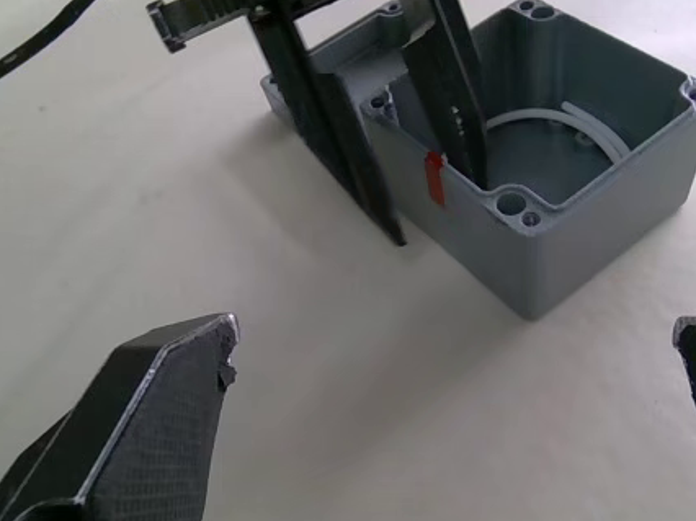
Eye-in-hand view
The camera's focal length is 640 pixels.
Input: What's the length of the vector from the spot at (174, 40) to the spot at (356, 149)? Measure in centimeters.
Output: 5.9 cm.
Input: How much distance lies between the spot at (629, 467) and the spot at (539, 453), point to point? Measure in centimeters.
Output: 2.4 cm.
Input: distance from the spot at (557, 428) to the spot at (561, 320)? Measure in centimeters.
Output: 3.6 cm.
Input: Estimate how far from the lens the spot at (539, 453) is. Measure in centimeters.
Output: 17.5 cm.
Input: Estimate depth: the spot at (557, 428). Measure in centimeters.
Output: 17.8 cm.
